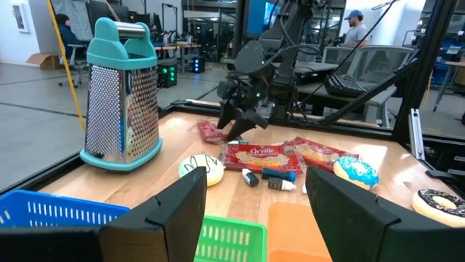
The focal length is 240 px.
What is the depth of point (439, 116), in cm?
420.9
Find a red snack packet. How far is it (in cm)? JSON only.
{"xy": [213, 135], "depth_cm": 62.1}
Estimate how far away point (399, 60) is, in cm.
158.7
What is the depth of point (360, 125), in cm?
76.6
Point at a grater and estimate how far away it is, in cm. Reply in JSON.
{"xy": [123, 140], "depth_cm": 40.9}
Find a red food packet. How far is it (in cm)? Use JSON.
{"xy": [249, 156], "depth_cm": 51.2}
